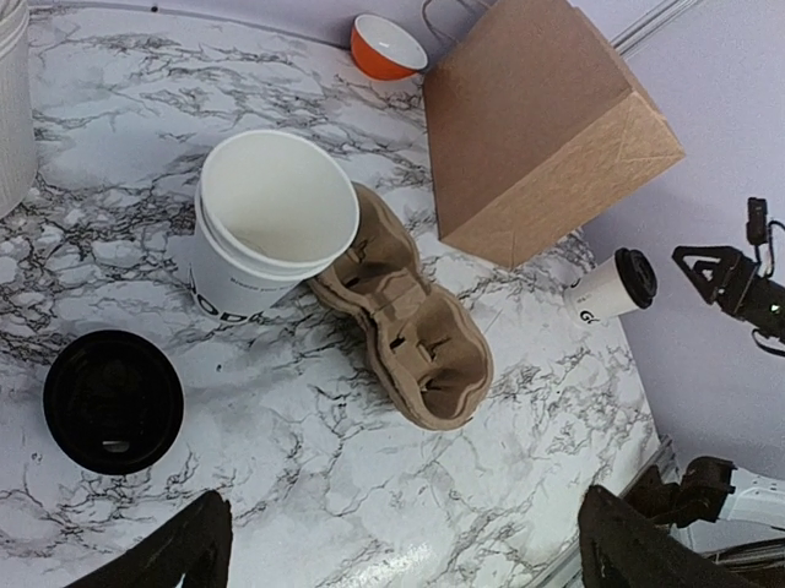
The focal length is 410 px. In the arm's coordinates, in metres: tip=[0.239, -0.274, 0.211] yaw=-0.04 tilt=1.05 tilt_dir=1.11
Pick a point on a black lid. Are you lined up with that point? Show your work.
Black lid: at (113, 391)
Where the gripper would land if lowered vertically: (230, 498)
Error right in the picture ≈ -0.088 m
Error up in the picture ≈ 0.056 m
Picture right, in the arm's axes = (cos(yaw), sin(yaw)) = (cos(-0.04), sin(-0.04)) = (0.999, -0.040)
Picture up, in the arm's axes = (-sin(yaw), cos(yaw)) = (0.040, 0.999)
Move = error right · picture right + error up · picture up = -0.088 · (0.999, -0.040) + 0.056 · (0.040, 0.999) = (-0.086, 0.059) m
Target = tip + move = (0.239, -0.274) + (-0.086, 0.059) = (0.153, -0.215) m
Distance to move = √((-0.086)² + 0.059²) = 0.104 m
Lined up (within 0.02 m)? 0.104 ≥ 0.02, so no
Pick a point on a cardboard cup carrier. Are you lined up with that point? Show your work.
Cardboard cup carrier: at (429, 354)
Where the gripper would land if lowered vertically: (230, 498)
Error right in the picture ≈ 0.154 m
Error up in the picture ≈ 0.130 m
Picture right, in the arm's axes = (cos(yaw), sin(yaw)) = (cos(-0.04), sin(-0.04)) = (0.999, -0.040)
Picture up, in the arm's axes = (-sin(yaw), cos(yaw)) = (0.040, 0.999)
Move = error right · picture right + error up · picture up = 0.154 · (0.999, -0.040) + 0.130 · (0.040, 0.999) = (0.159, 0.124) m
Target = tip + move = (0.239, -0.274) + (0.159, 0.124) = (0.398, -0.150) m
Distance to move = √(0.159² + 0.124²) = 0.202 m
Lined up (within 0.02 m)? 0.202 ≥ 0.02, so no
